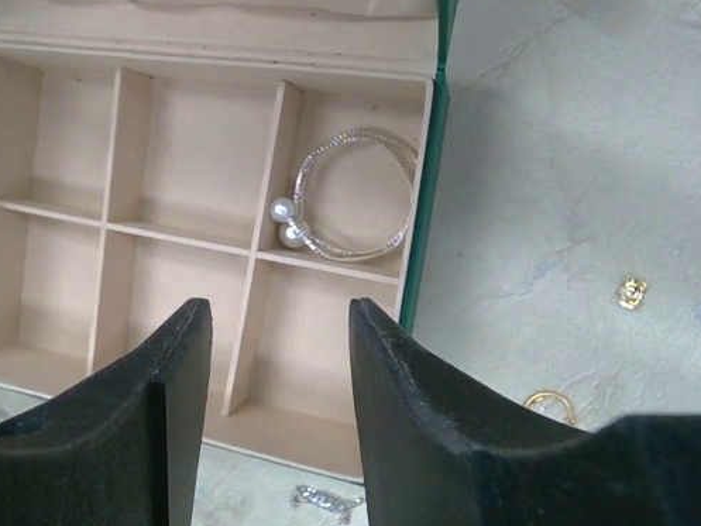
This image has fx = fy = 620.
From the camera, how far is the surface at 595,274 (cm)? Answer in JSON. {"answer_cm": 28.9}
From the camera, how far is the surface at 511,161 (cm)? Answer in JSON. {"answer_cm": 29.1}
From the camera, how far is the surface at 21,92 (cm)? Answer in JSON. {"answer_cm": 30.8}
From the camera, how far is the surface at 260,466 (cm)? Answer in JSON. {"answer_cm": 32.7}
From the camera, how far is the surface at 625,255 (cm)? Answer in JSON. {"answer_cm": 28.6}
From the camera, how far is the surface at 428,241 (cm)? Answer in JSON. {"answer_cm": 29.8}
